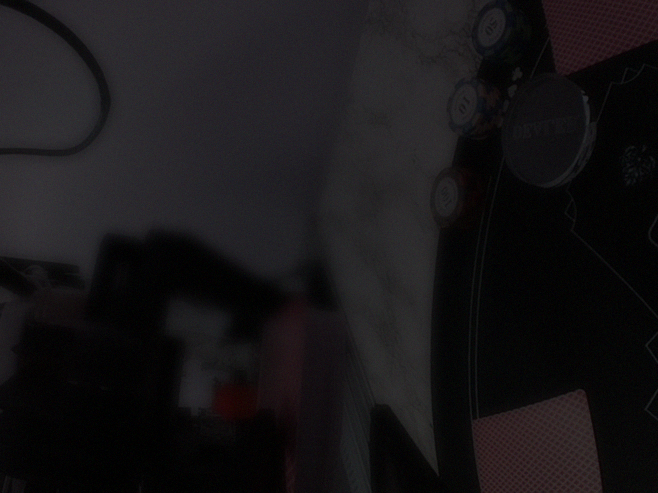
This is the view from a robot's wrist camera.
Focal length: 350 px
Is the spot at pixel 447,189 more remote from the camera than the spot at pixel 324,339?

yes

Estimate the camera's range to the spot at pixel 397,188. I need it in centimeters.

33.1 cm

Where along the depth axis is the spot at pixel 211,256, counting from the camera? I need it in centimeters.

12.6 cm

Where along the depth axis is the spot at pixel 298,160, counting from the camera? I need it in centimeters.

61.5 cm

